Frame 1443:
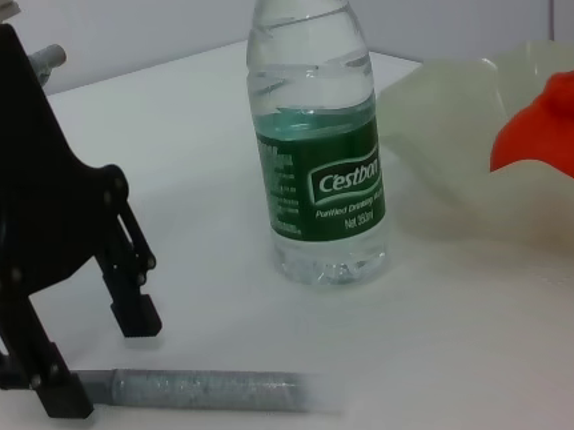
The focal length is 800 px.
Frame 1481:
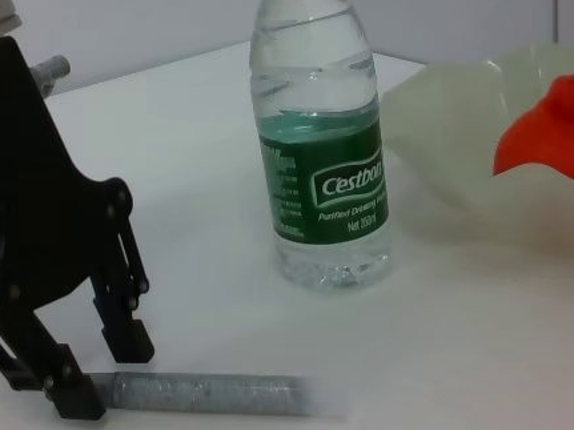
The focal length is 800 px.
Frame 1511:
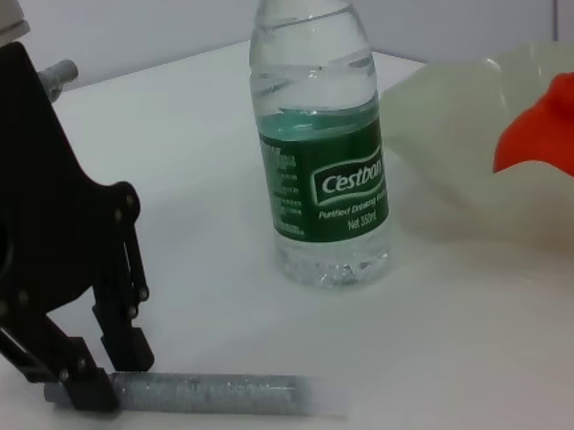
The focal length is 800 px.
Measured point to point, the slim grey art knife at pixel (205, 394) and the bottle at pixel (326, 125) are 13.2 cm apart.
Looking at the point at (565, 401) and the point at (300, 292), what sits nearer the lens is the point at (565, 401).
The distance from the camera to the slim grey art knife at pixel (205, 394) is 35.0 cm.
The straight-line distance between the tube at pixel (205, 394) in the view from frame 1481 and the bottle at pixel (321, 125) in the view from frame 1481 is 13.1 cm.
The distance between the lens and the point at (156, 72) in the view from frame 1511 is 86.4 cm.
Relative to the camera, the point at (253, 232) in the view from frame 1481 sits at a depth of 49.2 cm.
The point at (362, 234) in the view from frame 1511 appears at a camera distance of 40.0 cm.
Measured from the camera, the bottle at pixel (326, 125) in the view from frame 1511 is 37.2 cm away.
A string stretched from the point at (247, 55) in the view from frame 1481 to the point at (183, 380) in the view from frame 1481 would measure 57.6 cm.
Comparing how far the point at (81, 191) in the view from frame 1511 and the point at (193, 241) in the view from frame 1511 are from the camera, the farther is the point at (193, 241) in the view from frame 1511.
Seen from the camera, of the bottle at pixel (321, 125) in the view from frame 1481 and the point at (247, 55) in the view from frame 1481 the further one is the point at (247, 55) in the view from frame 1481.
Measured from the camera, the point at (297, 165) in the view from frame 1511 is 38.0 cm away.
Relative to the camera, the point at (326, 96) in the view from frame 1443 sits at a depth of 36.9 cm.
